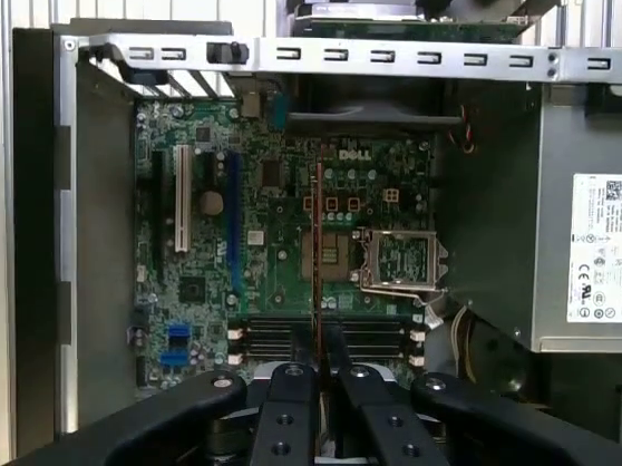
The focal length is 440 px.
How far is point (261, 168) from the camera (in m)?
0.36
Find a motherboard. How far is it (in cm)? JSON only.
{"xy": [224, 206], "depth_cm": 36.4}
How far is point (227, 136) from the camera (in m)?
0.36
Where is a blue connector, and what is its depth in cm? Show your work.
Pixel: (177, 357)
Edge pixels: (159, 358), (187, 358)
Apparent size = 187 - 159 = 28 px
Actual size ≈ 2.3 cm
Distance from the camera = focal length × actual size / apparent size = 440 × 2.3 / 28 = 36.1 cm
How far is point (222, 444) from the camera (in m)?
0.10
